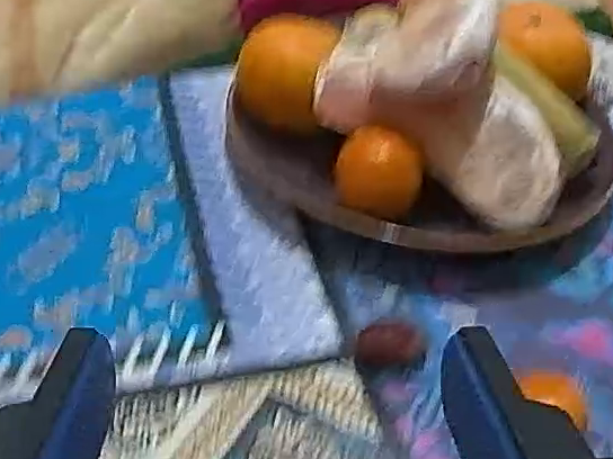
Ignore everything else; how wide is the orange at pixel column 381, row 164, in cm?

To fit around the orange at pixel column 381, row 164, the fingers should spread 3.4 cm.

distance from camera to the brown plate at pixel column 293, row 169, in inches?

In camera coordinates, the brown plate at pixel column 293, row 169 has a depth of 12.0 in.

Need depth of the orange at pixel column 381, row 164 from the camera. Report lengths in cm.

The z-distance from the camera to the orange at pixel column 381, row 164 is 26.2 cm.

